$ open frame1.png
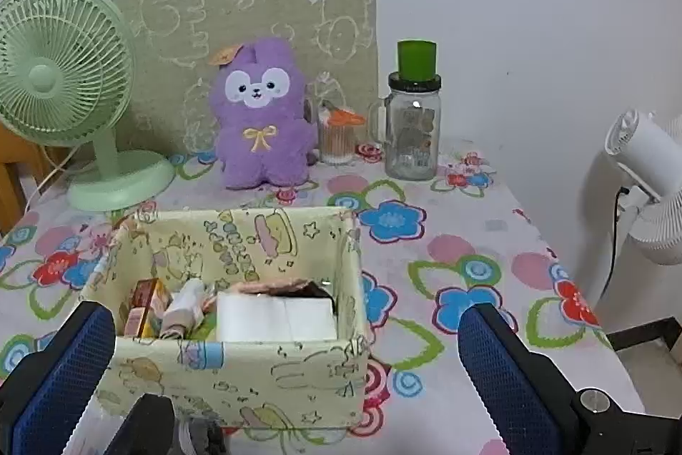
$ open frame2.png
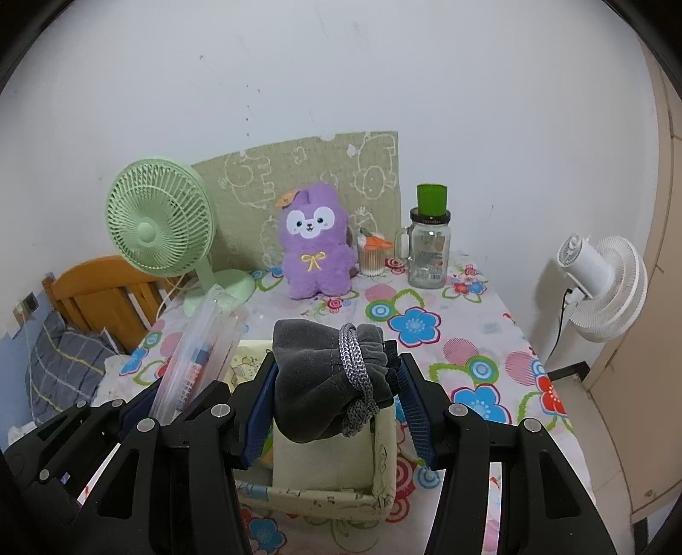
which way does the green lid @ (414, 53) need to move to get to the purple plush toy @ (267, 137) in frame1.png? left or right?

Left

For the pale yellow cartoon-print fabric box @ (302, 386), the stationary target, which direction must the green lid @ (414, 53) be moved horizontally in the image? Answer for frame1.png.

Left

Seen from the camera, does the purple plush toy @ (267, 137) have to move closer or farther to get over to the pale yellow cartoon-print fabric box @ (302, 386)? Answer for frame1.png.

Closer

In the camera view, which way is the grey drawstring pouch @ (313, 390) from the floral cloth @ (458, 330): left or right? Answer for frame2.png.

Left

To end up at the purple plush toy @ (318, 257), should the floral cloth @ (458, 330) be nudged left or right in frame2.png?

Left

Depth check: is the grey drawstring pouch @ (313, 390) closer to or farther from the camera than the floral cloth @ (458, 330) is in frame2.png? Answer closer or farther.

Closer

